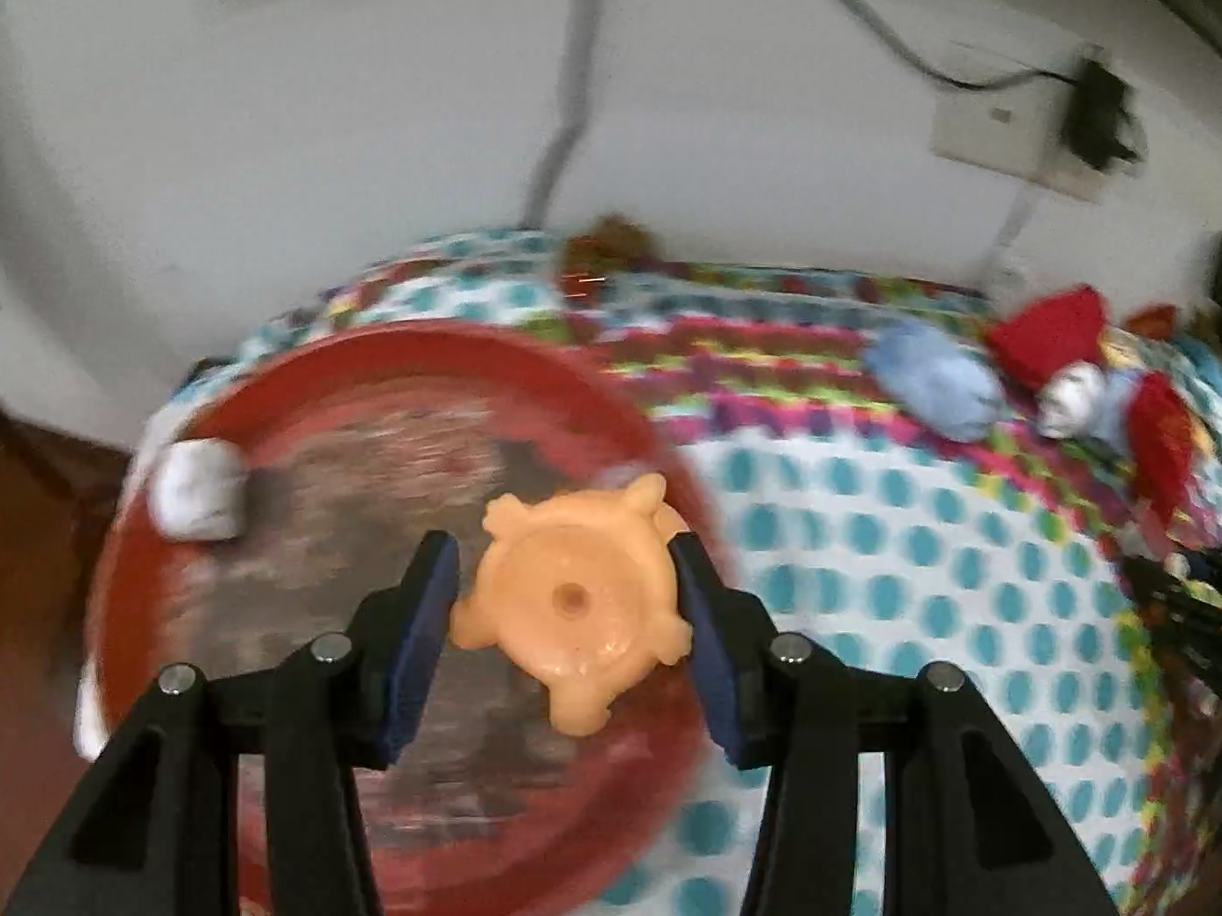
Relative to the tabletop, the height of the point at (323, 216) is 36 mm.
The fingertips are 120 mm off the tabletop.
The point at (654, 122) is 108 mm above the tabletop.
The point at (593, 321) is 0 mm above the tabletop.
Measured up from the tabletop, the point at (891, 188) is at 79 mm.
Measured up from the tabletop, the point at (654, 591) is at 138 mm.
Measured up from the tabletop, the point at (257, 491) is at 0 mm.
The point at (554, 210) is 34 mm above the tabletop.
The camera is 241 mm above the tabletop.
